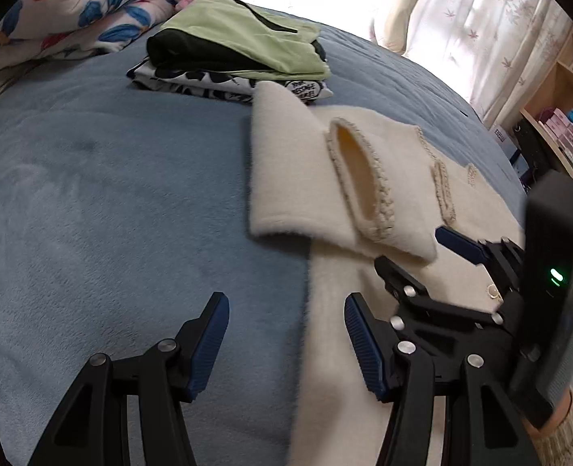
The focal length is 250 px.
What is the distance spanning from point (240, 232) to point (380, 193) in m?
0.12

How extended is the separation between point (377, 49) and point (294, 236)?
1085mm

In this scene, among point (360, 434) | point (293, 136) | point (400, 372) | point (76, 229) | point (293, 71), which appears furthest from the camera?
point (293, 71)

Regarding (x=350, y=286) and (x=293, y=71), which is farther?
(x=293, y=71)

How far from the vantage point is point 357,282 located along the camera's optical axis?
0.20 meters

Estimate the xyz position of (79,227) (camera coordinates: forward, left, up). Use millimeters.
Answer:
(155, 173, 5)

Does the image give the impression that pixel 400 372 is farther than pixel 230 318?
No

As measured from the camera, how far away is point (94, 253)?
0.15 metres

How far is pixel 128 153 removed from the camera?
0.21 metres

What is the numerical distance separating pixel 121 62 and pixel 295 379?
0.56 metres

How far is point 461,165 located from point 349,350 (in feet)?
1.70

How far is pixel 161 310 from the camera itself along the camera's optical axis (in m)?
0.15

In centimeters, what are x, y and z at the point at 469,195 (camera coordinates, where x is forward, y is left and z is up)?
(37.1, -34.4, 7.1)

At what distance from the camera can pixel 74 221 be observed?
0.16 metres

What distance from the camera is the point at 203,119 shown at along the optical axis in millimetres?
274

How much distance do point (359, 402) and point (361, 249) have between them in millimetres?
118

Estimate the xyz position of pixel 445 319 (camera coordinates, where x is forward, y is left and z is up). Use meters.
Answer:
(0.116, -0.092, -0.049)

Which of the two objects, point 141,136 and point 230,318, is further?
point 141,136

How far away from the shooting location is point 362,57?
61.4 centimetres

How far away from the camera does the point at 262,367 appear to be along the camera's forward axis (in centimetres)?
15.0

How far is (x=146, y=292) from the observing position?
152 millimetres

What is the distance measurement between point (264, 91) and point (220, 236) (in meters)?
0.17

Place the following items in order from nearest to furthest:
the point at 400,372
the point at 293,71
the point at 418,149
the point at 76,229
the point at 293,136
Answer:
the point at 400,372 → the point at 76,229 → the point at 293,136 → the point at 293,71 → the point at 418,149
